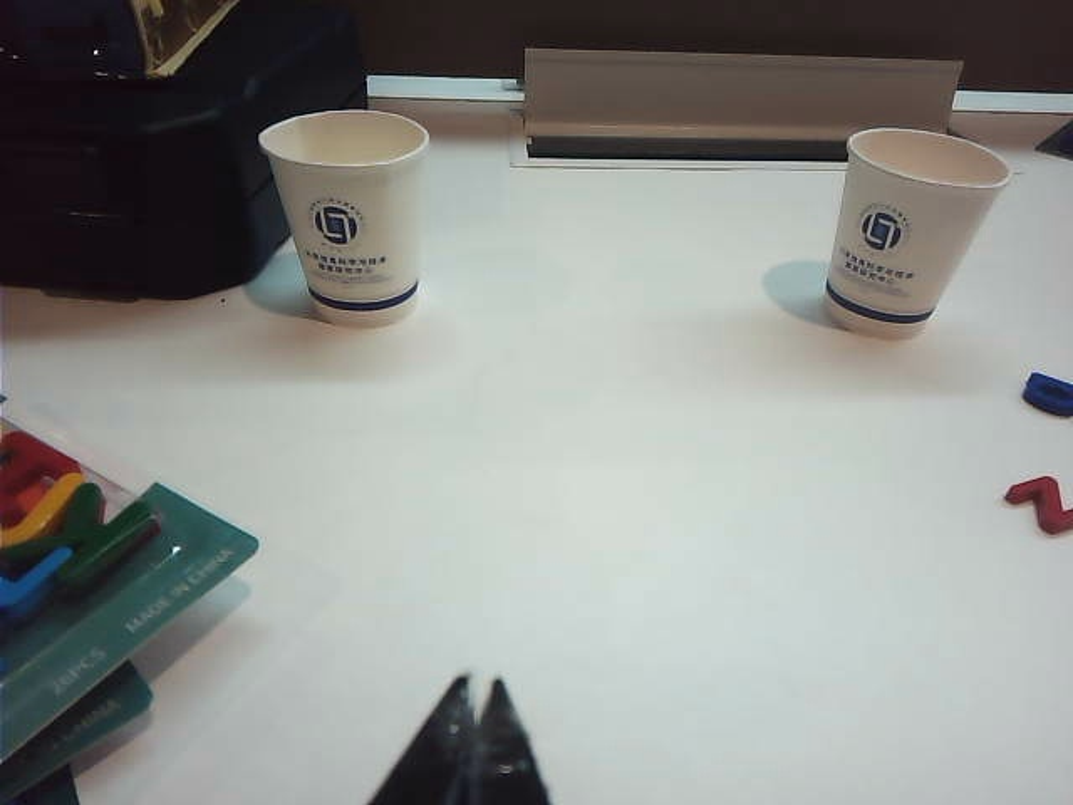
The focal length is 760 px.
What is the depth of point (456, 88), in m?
0.67
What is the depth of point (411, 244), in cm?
36.7
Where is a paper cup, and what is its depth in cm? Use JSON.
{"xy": [344, 166], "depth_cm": 32.0}
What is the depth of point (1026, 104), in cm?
70.8
